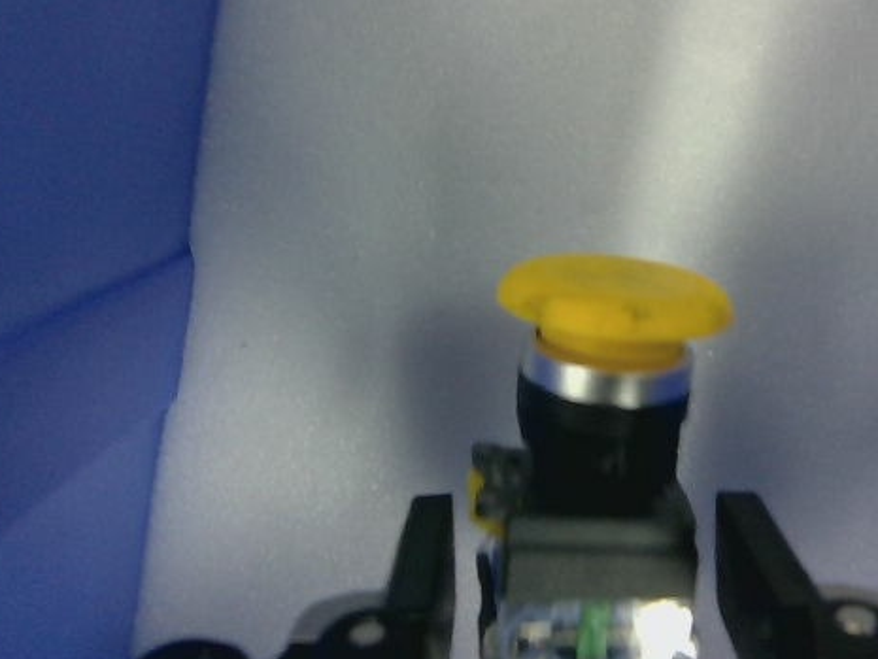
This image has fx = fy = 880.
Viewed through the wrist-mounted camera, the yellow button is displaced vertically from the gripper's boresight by 4.5 cm up.
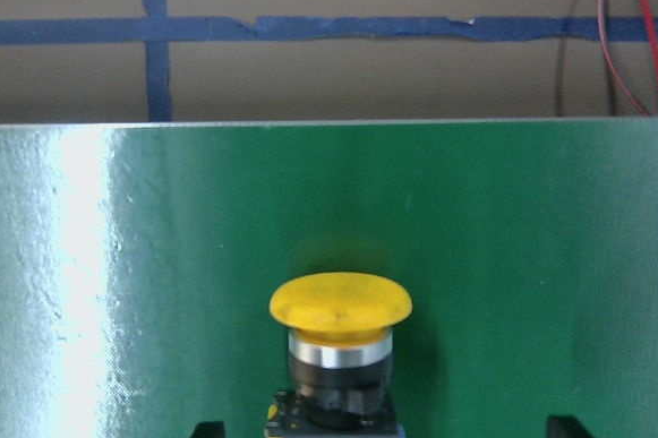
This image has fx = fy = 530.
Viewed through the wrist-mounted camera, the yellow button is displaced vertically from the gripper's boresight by 4.0 cm up.
